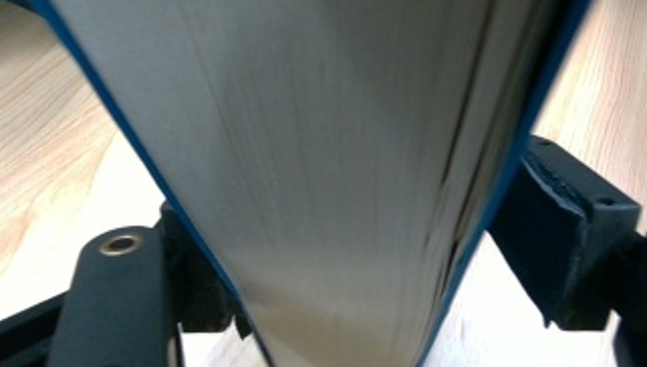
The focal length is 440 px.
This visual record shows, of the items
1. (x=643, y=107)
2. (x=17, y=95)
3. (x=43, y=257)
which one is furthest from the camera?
(x=17, y=95)

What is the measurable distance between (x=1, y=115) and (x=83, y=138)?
0.172 ft

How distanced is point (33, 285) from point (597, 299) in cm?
19.6

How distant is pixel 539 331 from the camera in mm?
157

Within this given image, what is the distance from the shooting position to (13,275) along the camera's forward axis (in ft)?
0.603

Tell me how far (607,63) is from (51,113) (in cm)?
31.3

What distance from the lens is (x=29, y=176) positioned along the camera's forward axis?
0.702ft

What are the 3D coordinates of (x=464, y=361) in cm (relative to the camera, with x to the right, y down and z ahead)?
(5.0, 6.3, 15.3)

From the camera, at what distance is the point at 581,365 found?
14.9 cm

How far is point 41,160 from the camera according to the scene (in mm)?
219

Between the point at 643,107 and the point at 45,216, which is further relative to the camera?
the point at 643,107

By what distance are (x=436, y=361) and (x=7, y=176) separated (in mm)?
209

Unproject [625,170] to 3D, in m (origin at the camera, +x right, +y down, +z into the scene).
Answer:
(0.144, -0.006, 0.198)

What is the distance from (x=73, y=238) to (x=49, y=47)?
0.486ft

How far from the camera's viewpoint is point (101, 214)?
0.652 ft

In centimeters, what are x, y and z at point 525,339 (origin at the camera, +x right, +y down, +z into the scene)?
(7.4, 5.7, 15.6)

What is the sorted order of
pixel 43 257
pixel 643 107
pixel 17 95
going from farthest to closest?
pixel 17 95 → pixel 643 107 → pixel 43 257

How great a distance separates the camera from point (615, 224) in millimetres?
66

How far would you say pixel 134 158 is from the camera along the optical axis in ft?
0.716

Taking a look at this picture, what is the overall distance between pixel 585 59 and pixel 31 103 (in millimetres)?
315

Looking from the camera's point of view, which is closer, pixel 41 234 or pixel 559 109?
pixel 41 234

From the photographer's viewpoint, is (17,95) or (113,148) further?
(17,95)

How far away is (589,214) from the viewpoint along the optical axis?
0.067m
